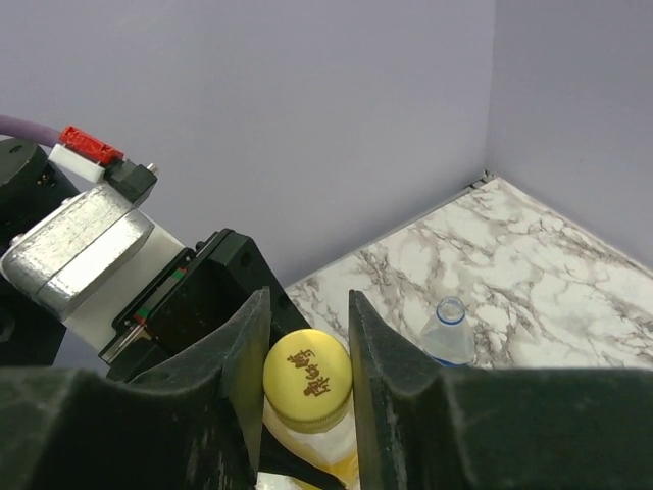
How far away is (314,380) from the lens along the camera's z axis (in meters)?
0.114

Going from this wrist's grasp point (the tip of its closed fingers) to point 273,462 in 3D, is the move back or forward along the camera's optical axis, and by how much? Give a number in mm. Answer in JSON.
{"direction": "forward", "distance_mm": 40}

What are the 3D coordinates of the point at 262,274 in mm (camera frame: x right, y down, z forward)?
(-34, 13, 201)

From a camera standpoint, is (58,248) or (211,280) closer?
(58,248)

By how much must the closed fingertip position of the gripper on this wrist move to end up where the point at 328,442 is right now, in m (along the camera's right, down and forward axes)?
(0.005, 0.059, 0.011)

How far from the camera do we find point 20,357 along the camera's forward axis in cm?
23.8

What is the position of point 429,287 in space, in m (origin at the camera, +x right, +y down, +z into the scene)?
(0.182, 0.072, 0.732)

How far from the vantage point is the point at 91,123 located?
0.501 m

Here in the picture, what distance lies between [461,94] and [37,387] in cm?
83.5

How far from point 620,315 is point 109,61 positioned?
806mm

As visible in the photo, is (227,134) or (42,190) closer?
(42,190)

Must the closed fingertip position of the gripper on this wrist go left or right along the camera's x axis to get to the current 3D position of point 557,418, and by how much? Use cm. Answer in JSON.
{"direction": "right", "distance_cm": 2.4}

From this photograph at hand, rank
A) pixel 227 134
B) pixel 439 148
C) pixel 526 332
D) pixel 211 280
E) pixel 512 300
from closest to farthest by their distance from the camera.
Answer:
pixel 211 280
pixel 227 134
pixel 526 332
pixel 512 300
pixel 439 148

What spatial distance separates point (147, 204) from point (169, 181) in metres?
0.050

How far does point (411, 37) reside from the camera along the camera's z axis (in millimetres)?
639

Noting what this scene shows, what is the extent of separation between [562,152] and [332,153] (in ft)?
1.360

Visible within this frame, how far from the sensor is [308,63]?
585 millimetres

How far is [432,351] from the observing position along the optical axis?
19.38 inches

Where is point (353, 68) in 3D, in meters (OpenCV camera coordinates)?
(0.037, -0.280, 0.624)

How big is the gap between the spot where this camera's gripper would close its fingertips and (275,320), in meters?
0.061

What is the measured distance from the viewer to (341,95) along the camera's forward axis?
25.21 inches

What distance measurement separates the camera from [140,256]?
6.83 inches

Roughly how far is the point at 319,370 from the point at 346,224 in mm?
709

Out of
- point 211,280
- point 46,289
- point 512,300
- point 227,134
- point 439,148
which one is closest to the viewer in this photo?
point 46,289

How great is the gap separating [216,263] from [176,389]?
0.414 feet

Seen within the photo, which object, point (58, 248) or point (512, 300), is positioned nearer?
point (58, 248)

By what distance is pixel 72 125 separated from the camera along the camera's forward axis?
0.493 metres
